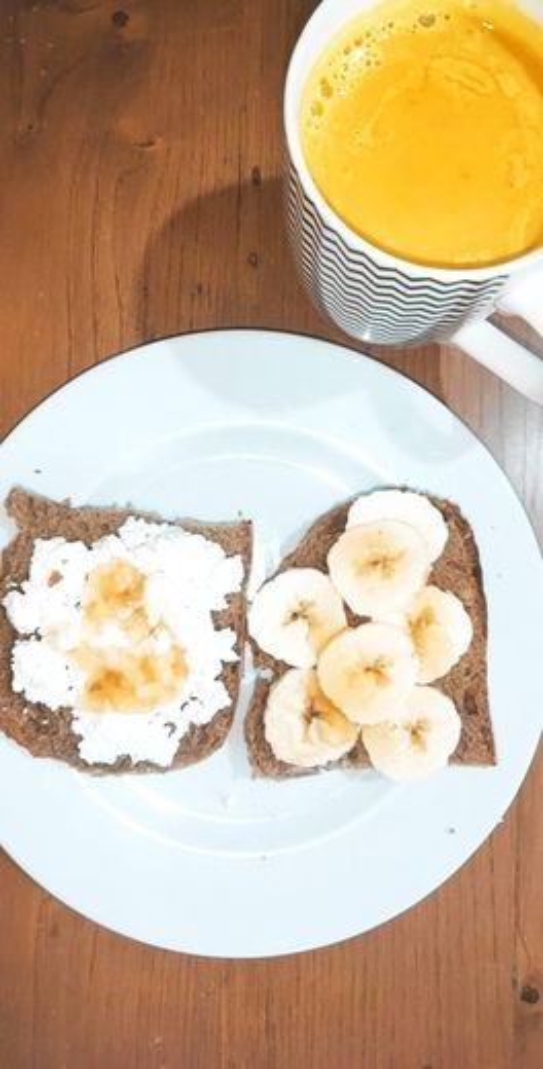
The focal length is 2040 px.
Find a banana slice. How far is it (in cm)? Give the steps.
Location: (369, 671)
Endpoints: (338, 708), (404, 632)
Size in the image = √((404 - 338)² + (708 - 632)²) = 101 px
Physical size ≈ 3.4 cm
Depth = focal length × physical size / size in the image = 2040 × 3.4 / 101 = 68.7 cm
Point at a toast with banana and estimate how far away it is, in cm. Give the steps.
Location: (373, 644)
Endpoints: (336, 765), (418, 494)
Size in the image = √((418 - 336)² + (765 - 494)²) = 283 px
Physical size ≈ 9.6 cm
Depth = focal length × physical size / size in the image = 2040 × 9.6 / 283 = 69.2 cm
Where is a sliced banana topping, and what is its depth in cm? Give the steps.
Location: (305, 722)
Endpoints: (278, 681), (330, 759)
Size in the image = √((330 - 278)² + (759 - 681)²) = 94 px
Physical size ≈ 3.2 cm
Depth = focal length × physical size / size in the image = 2040 × 3.2 / 94 = 69.4 cm
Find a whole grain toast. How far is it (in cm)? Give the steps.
Location: (453, 683)
Endpoints: (251, 763), (480, 574)
Size in the image = √((480 - 251)² + (763 - 574)²) = 297 px
Physical size ≈ 10.2 cm
Depth = focal length × physical size / size in the image = 2040 × 10.2 / 297 = 70.1 cm
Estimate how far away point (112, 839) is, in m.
0.70
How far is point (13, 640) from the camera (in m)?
0.70
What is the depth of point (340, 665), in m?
0.68
